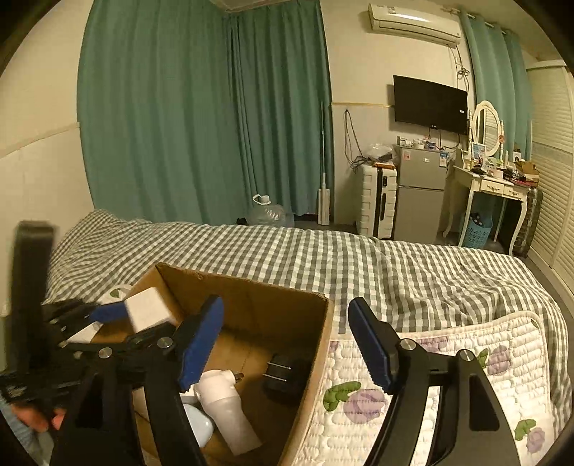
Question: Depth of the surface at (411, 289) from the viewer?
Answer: 30.8 centimetres

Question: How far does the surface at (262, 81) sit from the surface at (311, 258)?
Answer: 199.8 centimetres

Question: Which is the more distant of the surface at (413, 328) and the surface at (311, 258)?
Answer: the surface at (311, 258)

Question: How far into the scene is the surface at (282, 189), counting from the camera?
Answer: 216.1 centimetres

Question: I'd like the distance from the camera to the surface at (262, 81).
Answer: 167.1 centimetres

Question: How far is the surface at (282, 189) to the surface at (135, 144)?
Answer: 145.5 centimetres

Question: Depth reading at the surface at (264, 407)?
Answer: 20.3 centimetres

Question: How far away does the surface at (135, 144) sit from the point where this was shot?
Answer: 94.9 centimetres

